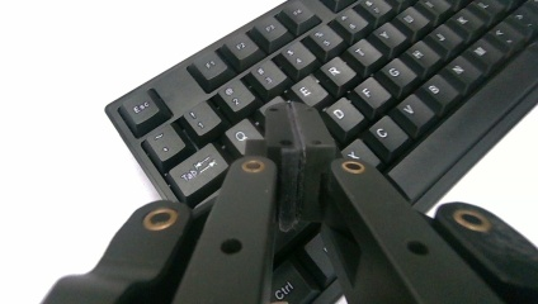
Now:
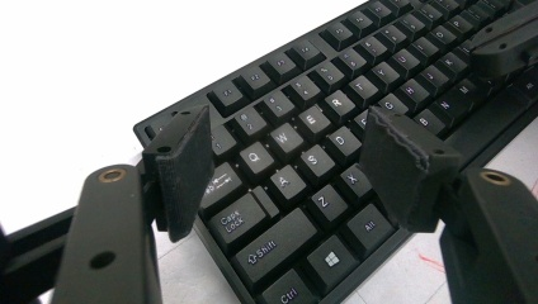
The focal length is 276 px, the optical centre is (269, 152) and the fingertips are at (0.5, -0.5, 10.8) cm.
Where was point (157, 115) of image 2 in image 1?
[131, 93]
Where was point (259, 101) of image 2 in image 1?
[246, 73]
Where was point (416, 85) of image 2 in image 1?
[425, 48]
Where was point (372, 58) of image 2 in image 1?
[374, 19]
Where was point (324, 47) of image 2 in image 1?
[319, 8]
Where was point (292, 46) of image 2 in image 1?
[282, 9]
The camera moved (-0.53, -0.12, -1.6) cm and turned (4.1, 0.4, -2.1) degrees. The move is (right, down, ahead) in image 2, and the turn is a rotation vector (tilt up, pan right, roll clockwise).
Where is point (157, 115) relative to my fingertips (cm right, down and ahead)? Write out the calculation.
In image 1: (131, 93)
Lens distortion: small
Without the rotation = (131, 93) rotated by (-4.1, -0.4, 2.1) degrees = (132, 108)
Shift in x = 132 - 157 = -25 px
Pixels from centre = 132 - 269 = -137 px
Depth = (focal length × move right - pixels from centre × move ahead) / shift = (276 × (-0.53) - (-137) × (-1.6)) / (-25) = (-146.28 - 219.2) / (-25) = -365.48 / (-25) = 14.6 cm
Right of the camera = (x - centre x) × depth / focal length = (157 - 269) × 14.6 / 276 = -5.9 cm
Down from the camera = (y - centre y) × depth / focal length = (115 - 152) × 14.6 / 276 = -2.0 cm
Offset = (right, down, depth) - fingertips = (-5.9, -2.0, 14.6) - (0.5, -0.5, 10.8) = (-6.4, -1.5, 3.8) cm
Between the fingers? no
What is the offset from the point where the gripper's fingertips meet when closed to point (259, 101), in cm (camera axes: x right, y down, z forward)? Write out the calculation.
In image 1: (246, 73)
Lens distortion: small
Without the rotation = (246, 73) rotated by (-4.1, -0.4, 2.1) degrees = (247, 93)
Shift in x = 247 - 259 = -12 px
Pixels from centre = 247 - 269 = -22 px
Depth = (focal length × move right - pixels from centre × move ahead) / shift = (276 × (-0.53) - (-22) × (-1.6)) / (-12) = (-146.28 - 35.2) / (-12) = -181.48 / (-12) = 15.1 cm
Right of the camera = (x - centre x) × depth / focal length = (259 - 269) × 15.1 / 276 = -0.5 cm
Down from the camera = (y - centre y) × depth / focal length = (101 - 152) × 15.1 / 276 = -2.8 cm
Offset = (right, down, depth) - fingertips = (-0.5, -2.8, 15.1) - (0.5, -0.5, 10.8) = (-1.0, -2.3, 4.3) cm
Between the fingers? no
